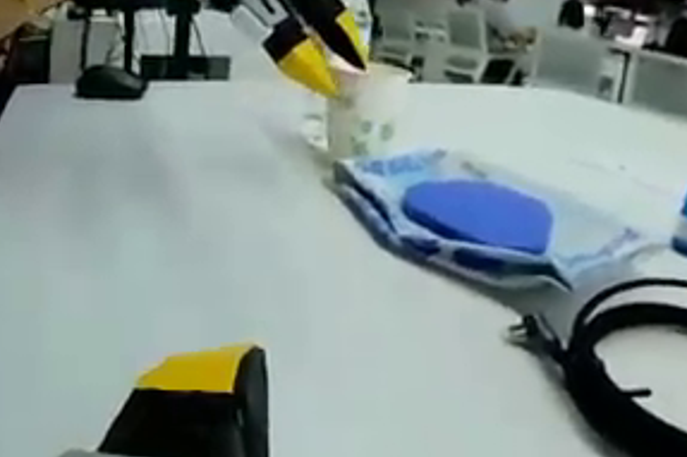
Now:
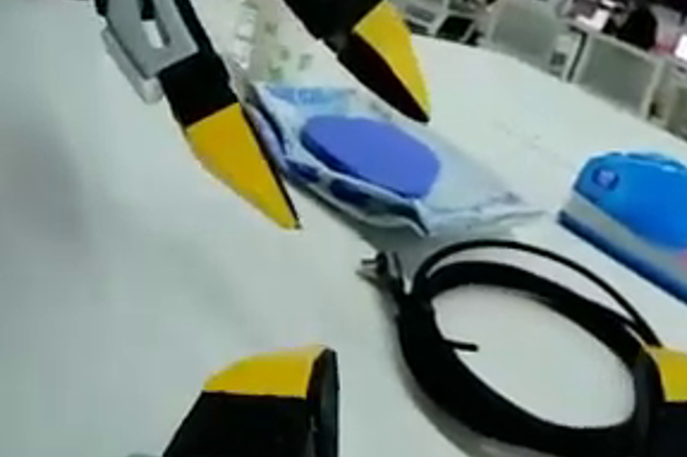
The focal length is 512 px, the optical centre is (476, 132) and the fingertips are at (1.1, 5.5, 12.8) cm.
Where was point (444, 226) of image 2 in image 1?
[582, 276]
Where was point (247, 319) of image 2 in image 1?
[394, 392]
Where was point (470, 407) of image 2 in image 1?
[662, 451]
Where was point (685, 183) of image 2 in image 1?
out of view
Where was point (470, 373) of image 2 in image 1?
[654, 418]
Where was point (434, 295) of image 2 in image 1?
[593, 348]
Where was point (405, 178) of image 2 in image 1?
[524, 233]
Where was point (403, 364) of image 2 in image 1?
[583, 423]
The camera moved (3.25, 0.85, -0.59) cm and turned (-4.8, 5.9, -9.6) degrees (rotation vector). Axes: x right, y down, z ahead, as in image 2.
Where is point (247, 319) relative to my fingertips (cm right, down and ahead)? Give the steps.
In image 1: (394, 392)
Lens distortion: too large to triangulate
Estimated depth ≈ 17.1 cm
Right of the camera ≈ -8.7 cm
Down from the camera ≈ 7.1 cm
From the fingertips = (right, down, depth) − fingertips = (-8.7, 7.1, 17.1) − (1.1, 5.5, 12.8) = (-9.8, 1.6, 4.3) cm
Between the fingers? no
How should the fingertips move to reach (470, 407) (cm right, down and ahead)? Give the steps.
In image 1: (662, 451)
Lens distortion: too large to triangulate
Estimated depth ≈ 16.2 cm
Right of the camera ≈ -0.2 cm
Down from the camera ≈ 9.8 cm
From the fingertips = (right, down, depth) − fingertips = (-0.2, 9.8, 16.2) − (1.1, 5.5, 12.8) = (-1.3, 4.3, 3.4) cm
Between the fingers? no
